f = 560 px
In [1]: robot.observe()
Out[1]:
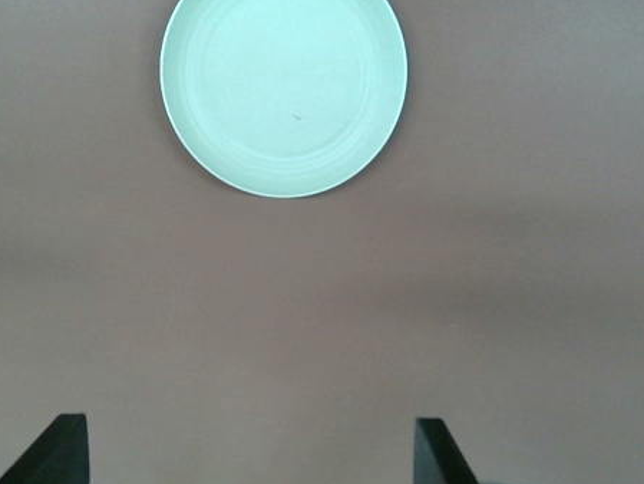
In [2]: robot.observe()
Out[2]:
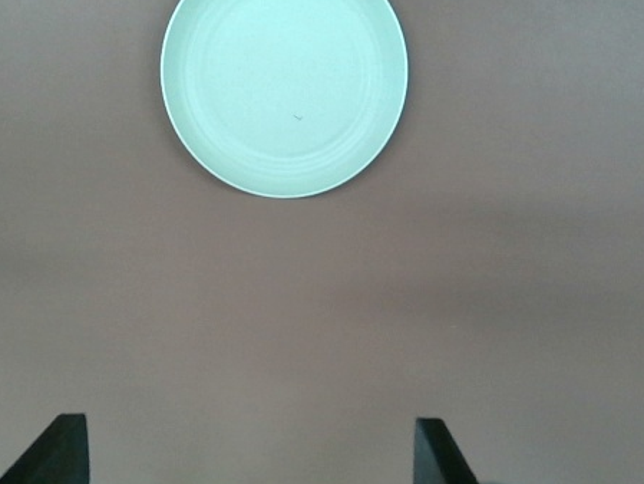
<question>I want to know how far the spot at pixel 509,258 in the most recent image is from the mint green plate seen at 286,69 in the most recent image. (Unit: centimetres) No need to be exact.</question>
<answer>30</answer>
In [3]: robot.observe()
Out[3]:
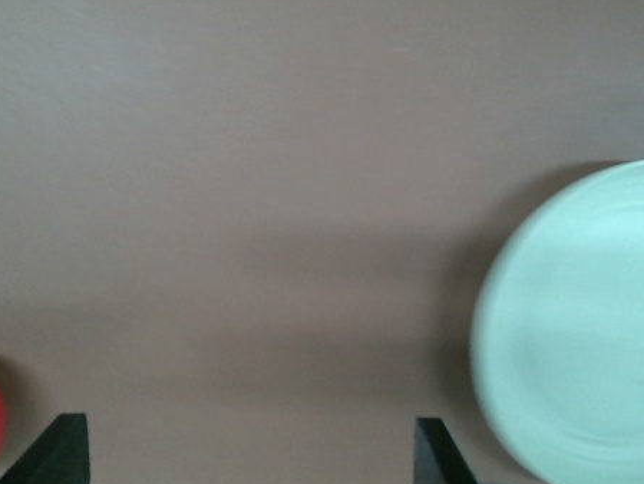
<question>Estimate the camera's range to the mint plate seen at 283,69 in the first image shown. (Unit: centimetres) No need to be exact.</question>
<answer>52</answer>
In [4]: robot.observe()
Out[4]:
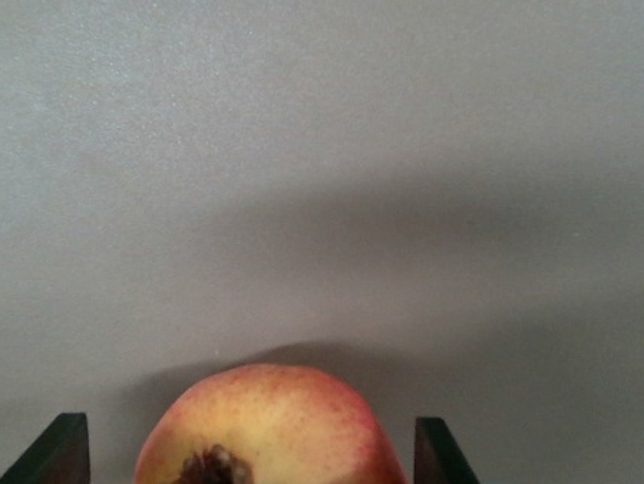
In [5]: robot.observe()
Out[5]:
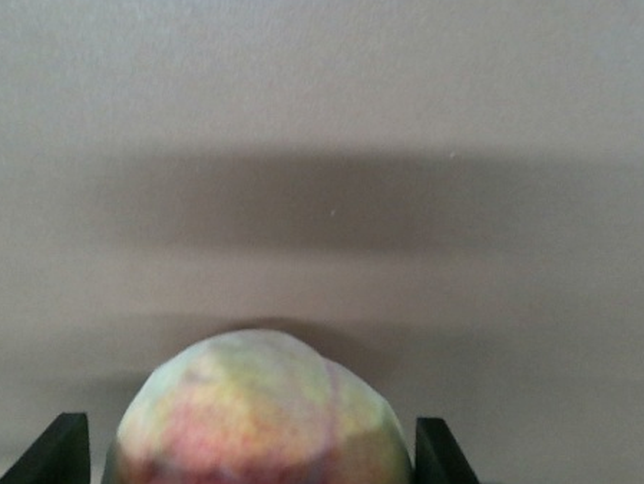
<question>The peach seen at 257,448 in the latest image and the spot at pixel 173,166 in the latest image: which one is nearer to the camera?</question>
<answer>peach seen at 257,448 in the latest image</answer>
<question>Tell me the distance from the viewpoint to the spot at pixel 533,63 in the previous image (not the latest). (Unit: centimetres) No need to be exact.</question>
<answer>18</answer>
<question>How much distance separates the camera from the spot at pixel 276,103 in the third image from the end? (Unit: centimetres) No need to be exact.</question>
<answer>35</answer>
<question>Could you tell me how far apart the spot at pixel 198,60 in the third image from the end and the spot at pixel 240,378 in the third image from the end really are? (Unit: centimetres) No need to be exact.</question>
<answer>21</answer>
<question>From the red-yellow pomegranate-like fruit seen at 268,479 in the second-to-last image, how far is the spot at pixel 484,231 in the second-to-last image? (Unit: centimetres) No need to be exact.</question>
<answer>10</answer>
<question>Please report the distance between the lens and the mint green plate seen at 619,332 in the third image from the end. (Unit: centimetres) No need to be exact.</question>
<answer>38</answer>
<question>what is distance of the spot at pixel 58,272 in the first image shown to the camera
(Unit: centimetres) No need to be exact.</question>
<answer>57</answer>
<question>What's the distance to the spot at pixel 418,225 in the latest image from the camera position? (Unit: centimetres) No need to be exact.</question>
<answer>17</answer>
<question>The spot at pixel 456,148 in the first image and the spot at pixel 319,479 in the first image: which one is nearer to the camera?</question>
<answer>spot at pixel 456,148 in the first image</answer>
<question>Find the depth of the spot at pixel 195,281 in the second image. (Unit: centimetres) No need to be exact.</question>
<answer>58</answer>
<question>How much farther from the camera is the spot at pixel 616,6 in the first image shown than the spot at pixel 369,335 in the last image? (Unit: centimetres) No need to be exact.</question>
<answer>34</answer>
